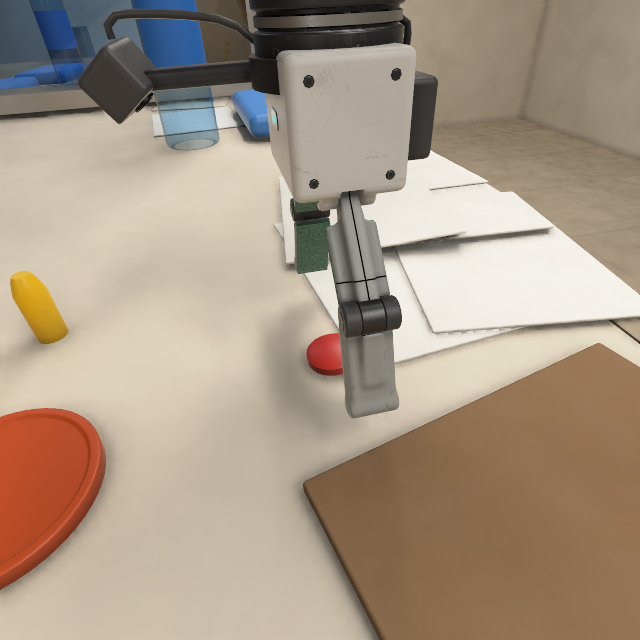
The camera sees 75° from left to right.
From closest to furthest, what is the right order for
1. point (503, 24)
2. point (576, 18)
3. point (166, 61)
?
point (166, 61), point (576, 18), point (503, 24)

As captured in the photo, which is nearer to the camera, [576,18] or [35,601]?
[35,601]

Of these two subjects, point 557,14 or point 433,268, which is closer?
point 433,268

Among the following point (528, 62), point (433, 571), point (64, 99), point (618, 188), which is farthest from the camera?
point (528, 62)

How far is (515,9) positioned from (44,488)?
173.71 inches

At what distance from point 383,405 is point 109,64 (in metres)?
0.19

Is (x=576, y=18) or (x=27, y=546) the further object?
(x=576, y=18)

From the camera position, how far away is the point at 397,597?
166mm

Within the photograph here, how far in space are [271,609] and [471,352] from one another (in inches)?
7.73

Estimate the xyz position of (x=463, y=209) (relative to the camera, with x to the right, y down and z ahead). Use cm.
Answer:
(15.6, -12.0, 45.5)

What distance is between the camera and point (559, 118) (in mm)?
3461

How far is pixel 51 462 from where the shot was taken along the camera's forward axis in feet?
0.74

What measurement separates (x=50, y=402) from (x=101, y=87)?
7.65 inches

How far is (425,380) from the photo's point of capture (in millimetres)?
270

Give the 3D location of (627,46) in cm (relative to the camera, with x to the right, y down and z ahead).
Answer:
(205.1, -182.4, 279.8)

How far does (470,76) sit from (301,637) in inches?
168.22

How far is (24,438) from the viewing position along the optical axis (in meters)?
0.24

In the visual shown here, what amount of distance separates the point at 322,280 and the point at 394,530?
0.732 feet

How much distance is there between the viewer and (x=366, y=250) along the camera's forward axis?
0.19 metres

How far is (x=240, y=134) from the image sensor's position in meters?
0.81

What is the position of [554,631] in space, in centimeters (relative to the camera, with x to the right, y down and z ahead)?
(8.7, 11.5, 15.5)

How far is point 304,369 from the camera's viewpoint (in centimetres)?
28.3

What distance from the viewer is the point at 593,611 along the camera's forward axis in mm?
160
